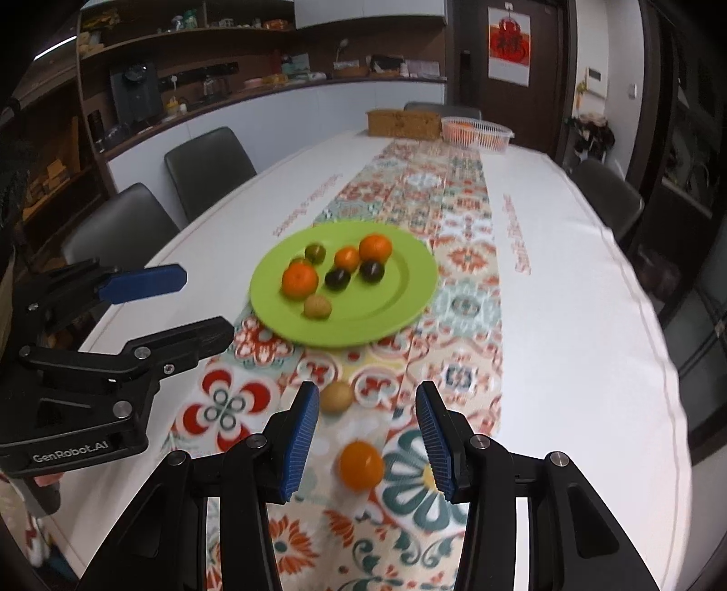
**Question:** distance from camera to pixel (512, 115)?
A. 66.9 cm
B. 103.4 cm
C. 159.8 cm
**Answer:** C. 159.8 cm

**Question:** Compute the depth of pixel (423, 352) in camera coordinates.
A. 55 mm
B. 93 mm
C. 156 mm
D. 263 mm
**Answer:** D. 263 mm

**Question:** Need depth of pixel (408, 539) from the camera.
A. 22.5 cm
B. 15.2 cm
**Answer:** B. 15.2 cm

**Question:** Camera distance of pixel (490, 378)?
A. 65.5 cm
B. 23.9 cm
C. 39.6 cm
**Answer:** B. 23.9 cm

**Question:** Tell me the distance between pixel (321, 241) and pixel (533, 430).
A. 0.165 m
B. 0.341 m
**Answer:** B. 0.341 m

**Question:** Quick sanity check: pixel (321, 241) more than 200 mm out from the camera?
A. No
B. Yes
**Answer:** B. Yes

